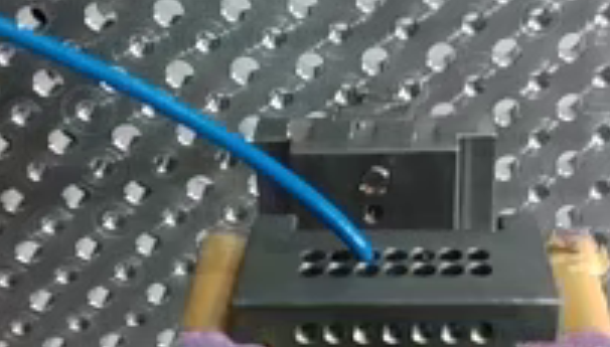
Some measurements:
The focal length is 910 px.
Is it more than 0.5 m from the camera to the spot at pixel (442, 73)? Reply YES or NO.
NO
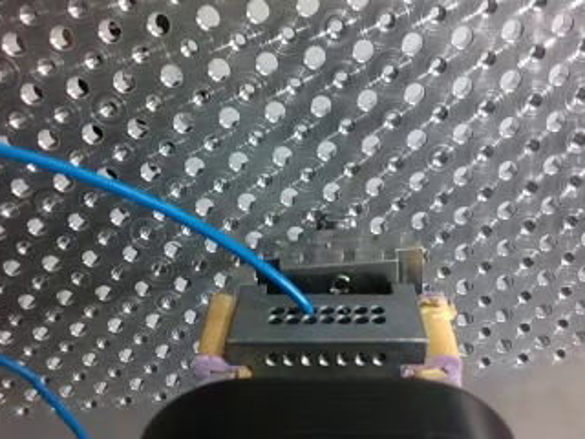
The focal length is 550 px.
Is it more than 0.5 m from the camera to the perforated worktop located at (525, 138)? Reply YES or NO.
NO
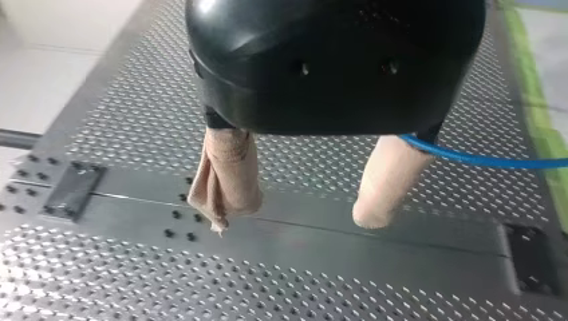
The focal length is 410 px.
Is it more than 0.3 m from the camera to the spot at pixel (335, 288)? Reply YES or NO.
YES
